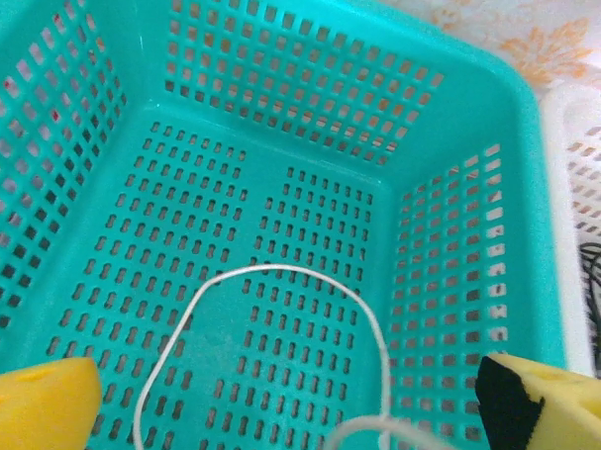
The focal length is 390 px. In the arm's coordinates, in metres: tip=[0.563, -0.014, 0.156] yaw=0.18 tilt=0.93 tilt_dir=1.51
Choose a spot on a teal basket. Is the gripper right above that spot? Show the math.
Teal basket: pixel (462, 82)
Spot straight below the gripper: (214, 397)
Error right in the picture ≈ 0.121 m
Error up in the picture ≈ 0.165 m
Picture right, in the arm's axes = (cos(yaw), sin(yaw)) = (cos(0.18), sin(0.18)) = (0.984, 0.179)
Picture up, in the arm's axes = (-sin(yaw), cos(yaw)) = (-0.179, 0.984)
Move = error right · picture right + error up · picture up = 0.121 · (0.984, 0.179) + 0.165 · (-0.179, 0.984) = (0.090, 0.184) m
New position = tip + move = (0.563, -0.014) + (0.090, 0.184) = (0.653, 0.170) m
Distance to move = √(0.090² + 0.184²) = 0.205 m
Lined up (within 0.02 m)? 0.205 ≥ 0.02, so no
